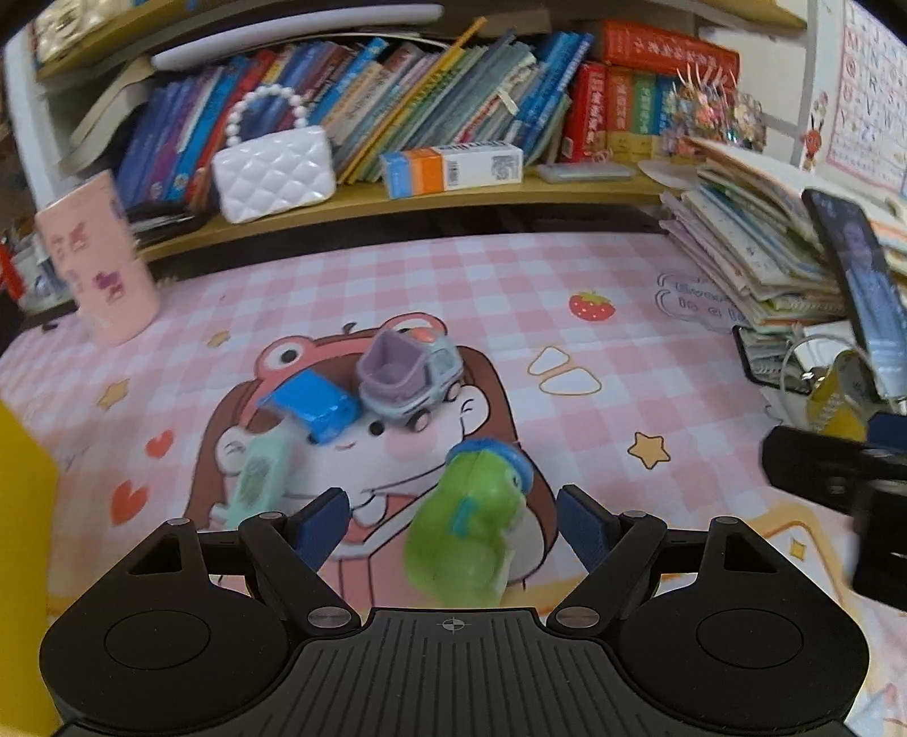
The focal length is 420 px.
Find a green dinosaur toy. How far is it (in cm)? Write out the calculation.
Pixel: (470, 522)
Edges: (417, 509), (512, 534)
Apparent span = √((512 - 417)² + (534 - 509)²) = 98 px
Real span ≈ 3.9 cm
Distance = focal length × real span / apparent span = 420 × 3.9 / 98 = 16.7 cm
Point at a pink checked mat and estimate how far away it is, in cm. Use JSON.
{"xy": [511, 295], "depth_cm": 33.7}
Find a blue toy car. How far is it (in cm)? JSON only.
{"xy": [314, 406], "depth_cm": 22.8}
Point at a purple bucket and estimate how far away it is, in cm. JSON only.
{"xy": [411, 377], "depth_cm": 21.9}
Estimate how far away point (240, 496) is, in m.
0.188
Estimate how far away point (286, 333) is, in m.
0.314
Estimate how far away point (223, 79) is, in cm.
32.4
